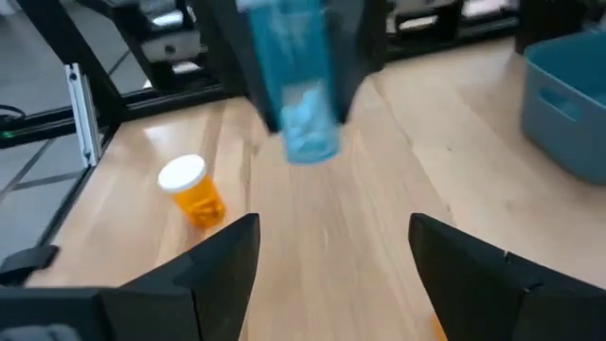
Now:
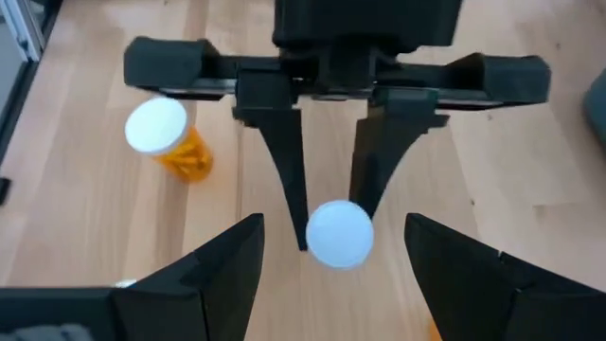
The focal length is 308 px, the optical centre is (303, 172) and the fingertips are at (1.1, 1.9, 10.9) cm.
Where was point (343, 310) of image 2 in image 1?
[344, 312]
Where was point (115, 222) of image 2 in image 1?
[141, 267]
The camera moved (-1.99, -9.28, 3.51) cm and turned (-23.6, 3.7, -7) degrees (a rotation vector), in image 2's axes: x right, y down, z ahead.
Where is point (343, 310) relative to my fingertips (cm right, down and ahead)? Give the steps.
In image 1: (344, 312)
Lens distortion: small
With the camera's turn undone = (344, 312) rotated by (23.6, -3.7, 7) degrees = (313, 179)
Shift in y = 179 - 310 = -131 px
Pixels from centre = 179 - 172 = 7 px
Depth = (focal length × move down - pixels from centre × move ahead) / shift = (308 × (-9.28) - 7 × 3.51) / (-131) = (-2858.24 - 24.57) / (-131) = -2882.81 / (-131) = 22.0 cm
Right of the camera = (x - centre x) × depth / focal length = (343 - 303) × 22.0 / 308 = 2.9 cm
Down from the camera = (y - centre y) × depth / focal length = (310 - 172) × 22.0 / 308 = 9.9 cm
Offset = (right, down, depth) - fingertips = (2.9, 9.9, 22.0) - (1.1, 1.9, 10.9) = (1.8, 8.0, 11.1) cm
Between the fingers? no
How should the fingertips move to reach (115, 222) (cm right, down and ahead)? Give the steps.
In image 1: (141, 267)
Lens distortion: small
With the camera's turn undone = (141, 267) rotated by (23.6, -3.7, 7) degrees = (117, 117)
Shift in y = 117 - 222 = -105 px
Pixels from centre = 117 - 172 = -55 px
Depth = (focal length × move down - pixels from centre × move ahead) / shift = (308 × (-9.28) - (-55) × 3.51) / (-105) = (-2858.24 - (-193.05)) / (-105) = -2665.19 / (-105) = 25.4 cm
Right of the camera ≈ -15.8 cm
Down from the camera ≈ 4.2 cm
Offset = (right, down, depth) - fingertips = (-15.8, 4.2, 25.4) - (1.1, 1.9, 10.9) = (-16.9, 2.3, 14.5) cm
Between the fingers? no
